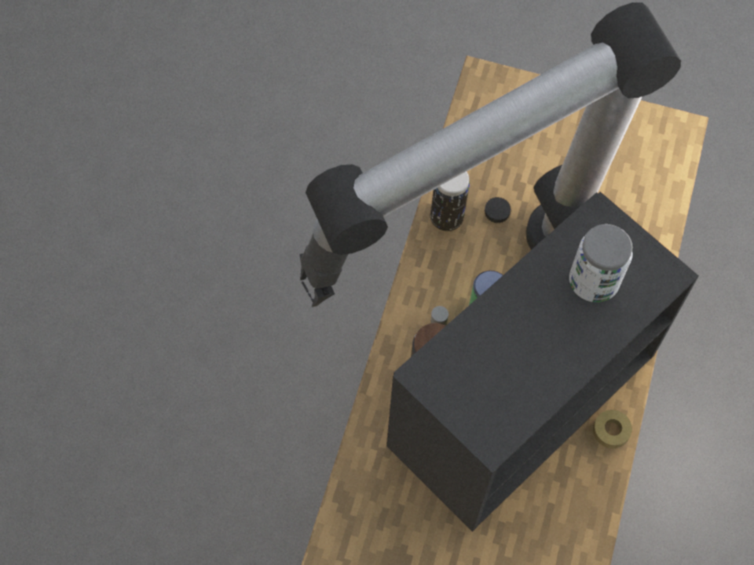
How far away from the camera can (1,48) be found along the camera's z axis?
3.517 metres

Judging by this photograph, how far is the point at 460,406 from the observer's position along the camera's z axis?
2029 millimetres

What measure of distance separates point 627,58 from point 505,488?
0.794 meters

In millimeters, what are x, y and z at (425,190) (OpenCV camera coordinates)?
(76, -146, 2072)

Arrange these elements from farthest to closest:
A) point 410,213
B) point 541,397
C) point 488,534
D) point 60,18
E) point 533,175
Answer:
point 60,18
point 410,213
point 533,175
point 488,534
point 541,397

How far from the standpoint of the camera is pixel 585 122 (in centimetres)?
217.6

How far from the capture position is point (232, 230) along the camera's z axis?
329.4cm

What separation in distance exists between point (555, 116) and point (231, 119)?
5.131ft

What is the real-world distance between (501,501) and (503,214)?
574 mm

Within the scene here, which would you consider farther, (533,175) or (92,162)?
(92,162)

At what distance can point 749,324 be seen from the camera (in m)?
3.215

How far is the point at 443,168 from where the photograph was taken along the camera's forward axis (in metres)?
2.049

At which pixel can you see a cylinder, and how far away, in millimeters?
(439, 315), 2432 millimeters

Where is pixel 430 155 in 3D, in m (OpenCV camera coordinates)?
(0.084, -0.198, 2.046)

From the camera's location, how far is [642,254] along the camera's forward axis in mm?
2152

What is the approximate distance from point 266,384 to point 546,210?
0.981m

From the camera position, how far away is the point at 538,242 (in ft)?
8.212

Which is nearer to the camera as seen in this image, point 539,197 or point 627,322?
point 627,322
